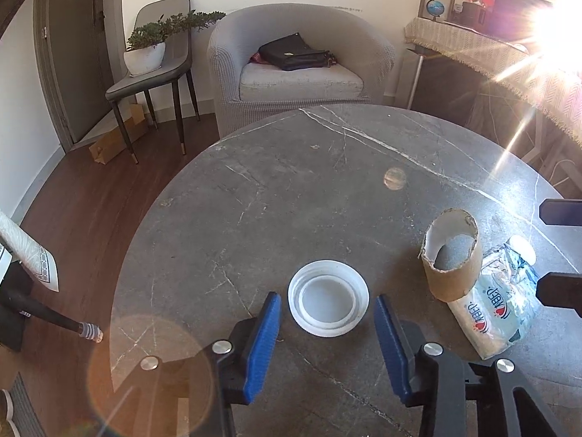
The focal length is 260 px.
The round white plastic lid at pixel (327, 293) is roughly 4 cm across.
